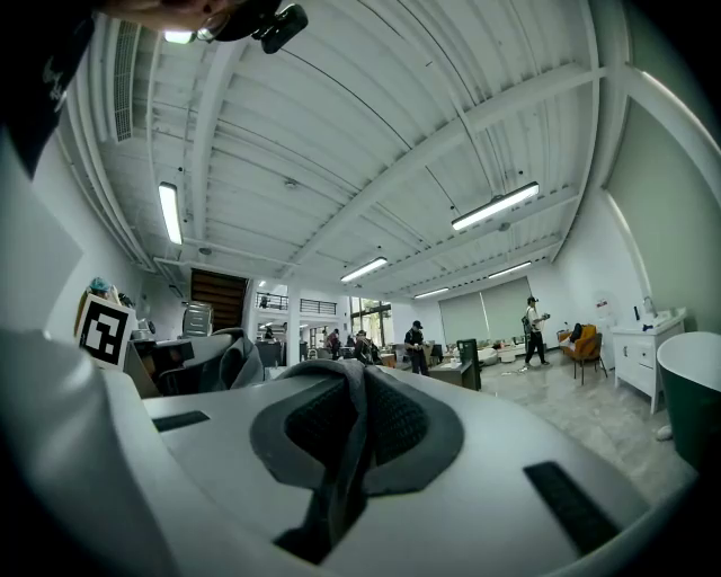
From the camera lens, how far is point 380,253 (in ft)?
11.021

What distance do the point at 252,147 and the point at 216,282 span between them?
3602mm

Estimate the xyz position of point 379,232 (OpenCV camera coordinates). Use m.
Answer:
(0.271, -0.817, 2.716)

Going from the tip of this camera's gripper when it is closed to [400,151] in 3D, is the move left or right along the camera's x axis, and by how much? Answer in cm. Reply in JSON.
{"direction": "right", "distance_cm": 38.1}

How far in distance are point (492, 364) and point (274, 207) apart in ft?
21.724

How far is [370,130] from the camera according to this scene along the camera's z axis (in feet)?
3.955

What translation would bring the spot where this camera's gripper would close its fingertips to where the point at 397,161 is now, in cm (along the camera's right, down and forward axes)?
(36.2, -129.6, 141.3)

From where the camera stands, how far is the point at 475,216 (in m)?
1.850

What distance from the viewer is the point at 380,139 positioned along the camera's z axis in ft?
4.240

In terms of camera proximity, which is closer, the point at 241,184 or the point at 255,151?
the point at 255,151

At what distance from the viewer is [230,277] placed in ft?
11.844

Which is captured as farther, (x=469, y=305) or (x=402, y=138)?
(x=469, y=305)

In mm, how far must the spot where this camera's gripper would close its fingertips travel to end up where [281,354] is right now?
4272

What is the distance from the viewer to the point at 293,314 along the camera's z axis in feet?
12.265

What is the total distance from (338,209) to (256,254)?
5.900 feet

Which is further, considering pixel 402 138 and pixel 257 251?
pixel 257 251

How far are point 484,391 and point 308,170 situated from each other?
14.462ft

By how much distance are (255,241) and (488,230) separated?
400.4 centimetres

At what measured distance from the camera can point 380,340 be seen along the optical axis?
512.5 cm

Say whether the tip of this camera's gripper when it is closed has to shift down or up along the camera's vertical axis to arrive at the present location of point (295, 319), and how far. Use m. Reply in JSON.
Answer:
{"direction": "down", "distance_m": 0.801}

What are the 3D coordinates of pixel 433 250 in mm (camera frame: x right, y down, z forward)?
(1387, -626, 3173)

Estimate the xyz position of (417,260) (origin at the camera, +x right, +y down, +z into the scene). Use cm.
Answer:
(113.5, -44.9, 341.2)

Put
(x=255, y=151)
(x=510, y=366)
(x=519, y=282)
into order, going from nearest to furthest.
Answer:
(x=255, y=151)
(x=510, y=366)
(x=519, y=282)

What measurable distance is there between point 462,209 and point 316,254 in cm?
266.0

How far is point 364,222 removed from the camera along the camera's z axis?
2.456 meters

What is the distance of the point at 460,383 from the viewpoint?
1.870 metres

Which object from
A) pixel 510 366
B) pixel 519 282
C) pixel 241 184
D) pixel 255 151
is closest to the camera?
pixel 255 151
